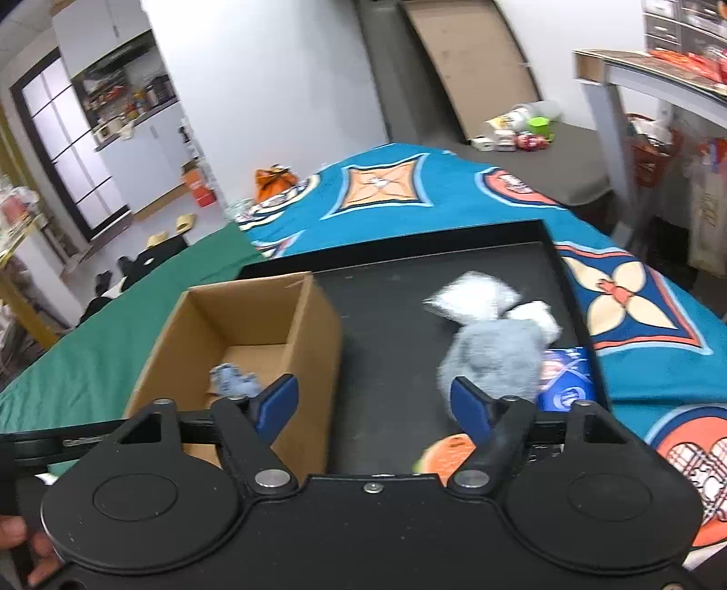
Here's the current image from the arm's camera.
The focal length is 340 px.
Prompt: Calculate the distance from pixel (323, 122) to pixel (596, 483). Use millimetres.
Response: Looks like 1642 millimetres.

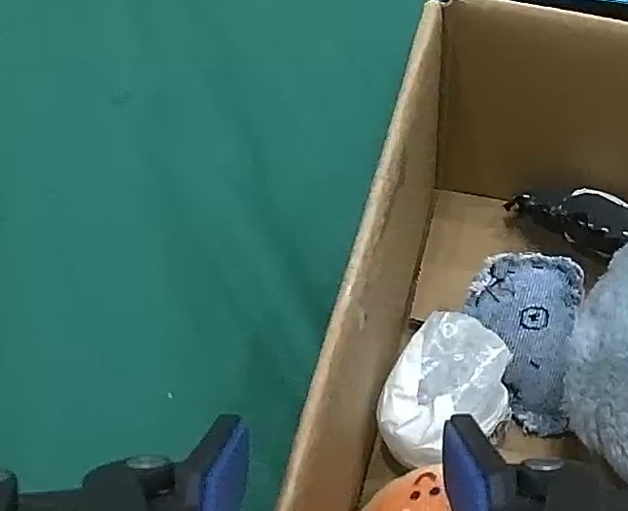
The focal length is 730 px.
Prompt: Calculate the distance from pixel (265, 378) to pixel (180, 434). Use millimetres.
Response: Looks like 37 millimetres.

